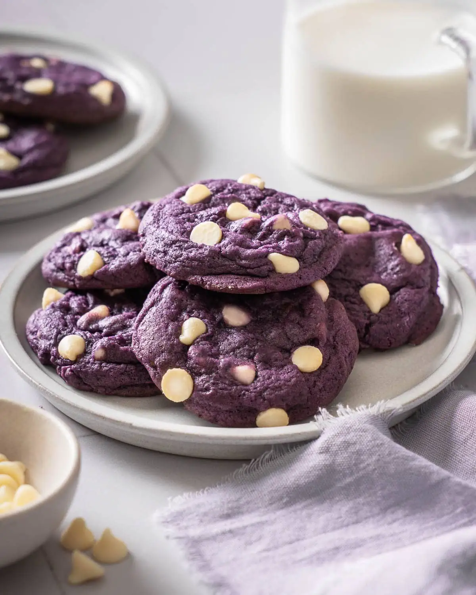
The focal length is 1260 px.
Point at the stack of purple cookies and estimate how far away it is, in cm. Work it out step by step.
Pixel: (232, 299)
Edges: (33, 314), (434, 287)
Span in the image = sqrt((434 - 33)^2 + (314 - 287)^2) = 402 px
Physical span: about 14.9 cm
Distance from the camera = focal length * physical span / span in the image = 1260 * 14.9 / 402 = 46.7 cm
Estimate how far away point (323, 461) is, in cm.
43.8
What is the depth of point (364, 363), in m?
0.49
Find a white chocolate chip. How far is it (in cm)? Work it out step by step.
Pixel: (84, 569)
Edges: (72, 565), (103, 576)
Span in the image = sqrt((103 - 72)^2 + (576 - 565)^2) = 33 px
Physical span: about 1.1 cm
Distance from the camera = focal length * physical span / span in the image = 1260 * 1.1 / 33 = 42.0 cm
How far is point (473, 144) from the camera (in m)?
0.61
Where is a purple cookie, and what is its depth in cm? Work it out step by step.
Pixel: (245, 352)
Edges: (133, 339), (352, 364)
Span in the image = sqrt((352 - 133)^2 + (364 - 339)^2) = 220 px
Physical span: about 8.0 cm
Distance from the camera = focal length * physical span / span in the image = 1260 * 8.0 / 220 = 45.8 cm
